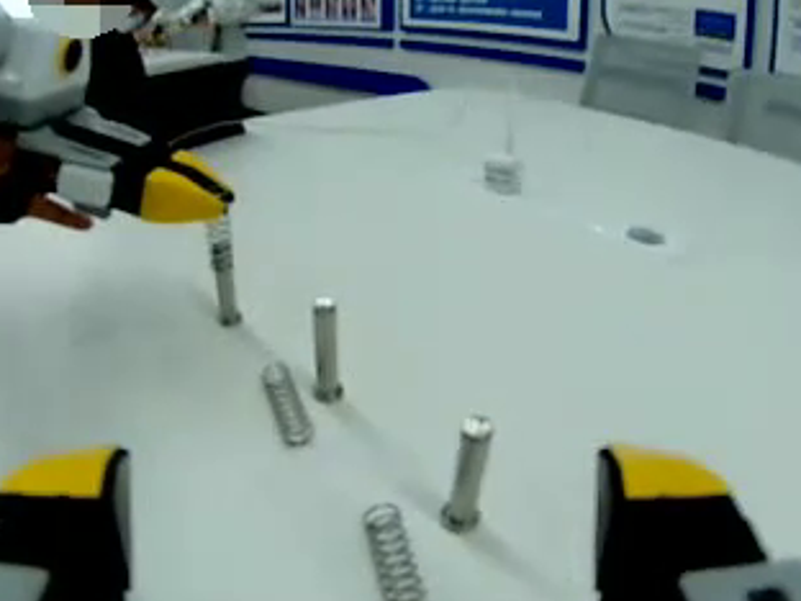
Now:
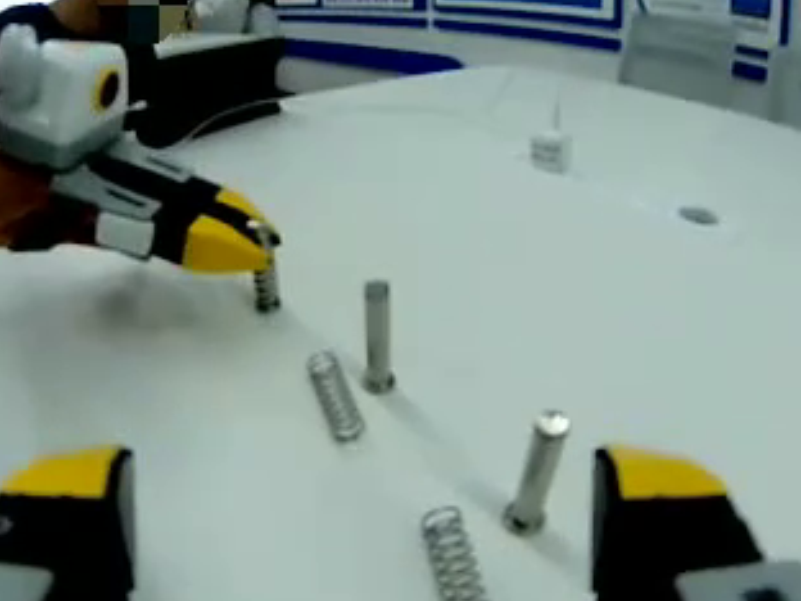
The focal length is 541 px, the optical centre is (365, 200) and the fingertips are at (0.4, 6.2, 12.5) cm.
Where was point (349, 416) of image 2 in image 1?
[299, 423]
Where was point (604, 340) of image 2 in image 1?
[545, 353]
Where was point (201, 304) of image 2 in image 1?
[166, 316]
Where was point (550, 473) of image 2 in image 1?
[479, 474]
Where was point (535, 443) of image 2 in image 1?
[463, 445]
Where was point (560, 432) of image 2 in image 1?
[484, 434]
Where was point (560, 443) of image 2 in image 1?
[486, 444]
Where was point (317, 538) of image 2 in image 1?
[268, 532]
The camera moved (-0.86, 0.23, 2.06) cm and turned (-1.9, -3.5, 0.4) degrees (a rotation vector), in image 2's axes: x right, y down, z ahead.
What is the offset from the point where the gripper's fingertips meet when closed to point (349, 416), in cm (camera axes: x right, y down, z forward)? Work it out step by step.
In image 1: (299, 423)
Lens distortion: too large to triangulate
Depth ≈ 22.9 cm
Right of the camera ≈ -0.7 cm
Down from the camera ≈ 9.7 cm
From the fingertips = (right, down, depth) - fingertips = (-0.7, 9.7, 22.9) - (0.4, 6.2, 12.5) = (-1.1, 3.5, 10.4) cm
If I closed now, would that point be between the fingertips? no
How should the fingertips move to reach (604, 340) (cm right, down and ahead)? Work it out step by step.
In image 1: (545, 353)
Lens distortion: too large to triangulate
Depth ≈ 28.0 cm
Right of the camera ≈ 13.6 cm
Down from the camera ≈ 8.0 cm
From the fingertips = (right, down, depth) - fingertips = (13.6, 8.0, 28.0) - (0.4, 6.2, 12.5) = (13.2, 1.8, 15.5) cm
If I closed now, would that point be between the fingertips? no
